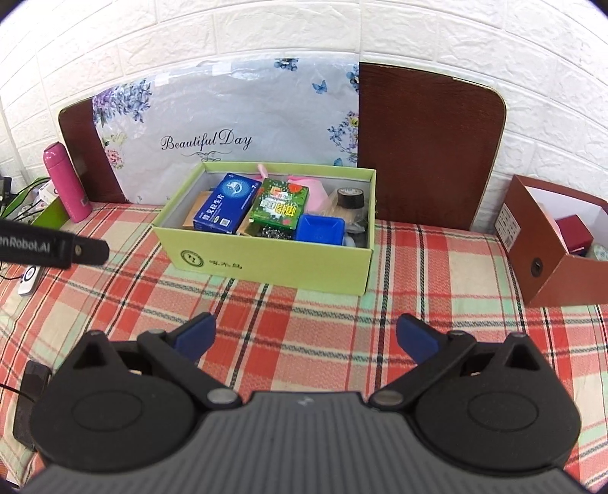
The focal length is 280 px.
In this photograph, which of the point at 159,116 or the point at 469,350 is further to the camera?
the point at 159,116

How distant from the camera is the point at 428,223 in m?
0.438

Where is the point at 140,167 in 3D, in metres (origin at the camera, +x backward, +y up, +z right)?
(-0.462, 0.155, -0.317)

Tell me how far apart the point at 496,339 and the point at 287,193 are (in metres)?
0.328

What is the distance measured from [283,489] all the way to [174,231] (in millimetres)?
337

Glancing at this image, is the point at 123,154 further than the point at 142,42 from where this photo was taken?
Yes

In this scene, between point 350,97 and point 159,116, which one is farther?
point 159,116

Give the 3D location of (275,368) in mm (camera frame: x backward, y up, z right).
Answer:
(-290, -132, -33)

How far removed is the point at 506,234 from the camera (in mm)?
373

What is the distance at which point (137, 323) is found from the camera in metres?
0.328

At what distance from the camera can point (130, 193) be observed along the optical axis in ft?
1.698

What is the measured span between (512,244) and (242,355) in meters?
0.420

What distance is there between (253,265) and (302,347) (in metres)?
0.114

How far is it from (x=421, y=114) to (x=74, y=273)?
2.047 ft

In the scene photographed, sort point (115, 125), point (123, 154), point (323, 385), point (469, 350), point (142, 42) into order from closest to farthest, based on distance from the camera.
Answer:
point (469, 350), point (323, 385), point (142, 42), point (115, 125), point (123, 154)

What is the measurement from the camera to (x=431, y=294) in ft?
1.113

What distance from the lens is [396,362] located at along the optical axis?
0.940 ft

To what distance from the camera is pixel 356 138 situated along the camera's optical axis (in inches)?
14.41

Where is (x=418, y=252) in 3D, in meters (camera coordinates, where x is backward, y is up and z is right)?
(-0.387, -0.007, 0.165)

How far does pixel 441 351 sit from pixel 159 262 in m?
0.423

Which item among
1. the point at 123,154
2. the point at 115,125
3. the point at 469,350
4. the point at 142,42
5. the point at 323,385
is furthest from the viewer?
the point at 123,154

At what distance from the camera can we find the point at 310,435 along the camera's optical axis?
4.5cm

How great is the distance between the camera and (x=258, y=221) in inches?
13.33
